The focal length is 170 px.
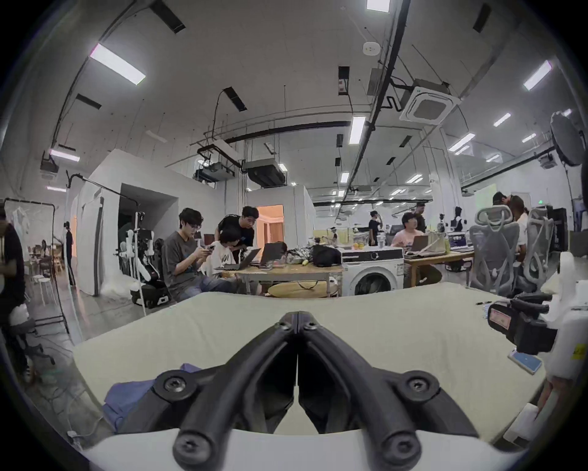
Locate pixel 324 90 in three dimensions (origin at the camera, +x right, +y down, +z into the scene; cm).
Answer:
(88.9, -424.6, 389.6)

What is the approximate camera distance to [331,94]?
159.78 inches

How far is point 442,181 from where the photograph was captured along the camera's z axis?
4.665 metres

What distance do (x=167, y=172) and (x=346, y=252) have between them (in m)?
4.997

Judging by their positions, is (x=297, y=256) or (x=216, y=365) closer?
(x=216, y=365)

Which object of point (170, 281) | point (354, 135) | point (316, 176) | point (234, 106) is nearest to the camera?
point (170, 281)

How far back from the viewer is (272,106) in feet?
14.910

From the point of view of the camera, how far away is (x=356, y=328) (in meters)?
0.653

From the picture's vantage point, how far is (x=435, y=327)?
1.608 feet

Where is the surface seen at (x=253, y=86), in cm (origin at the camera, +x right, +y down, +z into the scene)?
(-116.3, -422.9, 364.0)

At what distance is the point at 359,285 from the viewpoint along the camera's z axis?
4.765ft

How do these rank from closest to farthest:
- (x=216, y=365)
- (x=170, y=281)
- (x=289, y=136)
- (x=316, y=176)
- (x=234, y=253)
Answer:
(x=216, y=365), (x=170, y=281), (x=234, y=253), (x=289, y=136), (x=316, y=176)

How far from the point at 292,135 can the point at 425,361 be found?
7.396 metres

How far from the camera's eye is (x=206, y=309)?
86.5cm

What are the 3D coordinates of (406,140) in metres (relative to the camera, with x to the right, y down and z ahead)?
(5.015, -4.248, 5.998)

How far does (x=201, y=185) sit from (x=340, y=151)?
6.257 m

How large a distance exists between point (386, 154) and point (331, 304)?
898.1 centimetres

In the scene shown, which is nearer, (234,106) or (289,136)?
(234,106)

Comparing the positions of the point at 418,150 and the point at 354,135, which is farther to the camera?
the point at 418,150

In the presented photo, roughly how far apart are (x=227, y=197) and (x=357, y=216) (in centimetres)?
594.3

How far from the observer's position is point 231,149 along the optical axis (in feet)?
13.438

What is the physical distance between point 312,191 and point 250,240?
672.1cm

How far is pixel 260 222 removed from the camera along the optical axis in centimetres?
667.6
